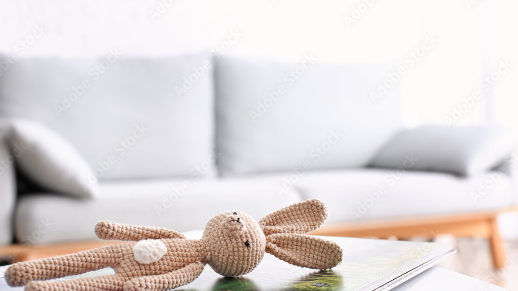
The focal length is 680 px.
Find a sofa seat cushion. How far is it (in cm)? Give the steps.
Location: (146, 206)
Opposite edges: (14, 220), (294, 192)
Size in pixels = sqrt((294 - 14)^2 + (220 - 192)^2) = 281 px
Actual size ≈ 66.2 cm
Depth = focal length * actual size / size in pixels = 680 * 66.2 / 281 = 160.2 cm
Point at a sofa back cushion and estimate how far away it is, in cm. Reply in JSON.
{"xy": [107, 108], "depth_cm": 199.9}
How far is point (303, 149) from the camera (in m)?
2.269
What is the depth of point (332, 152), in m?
2.323
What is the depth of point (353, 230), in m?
1.861
